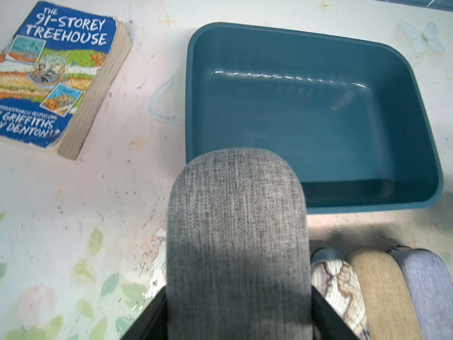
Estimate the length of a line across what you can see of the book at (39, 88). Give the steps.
Actual span: about 19.5 cm
Edges: (14, 141), (78, 11)
Apparent span = sqrt((78 - 14)^2 + (141 - 11)^2) = 145 px
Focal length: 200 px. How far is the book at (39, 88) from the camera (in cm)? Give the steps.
Distance from the camera = focal length * actual span / apparent span = 200 * 19.5 / 145 = 26.9 cm
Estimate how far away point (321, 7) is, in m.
0.417
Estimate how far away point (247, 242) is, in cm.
7.0
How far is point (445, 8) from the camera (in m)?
0.524
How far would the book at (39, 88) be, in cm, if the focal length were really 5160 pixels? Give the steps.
Distance from the camera = focal length * actual span / apparent span = 5160 * 19.5 / 145 = 693.9 cm
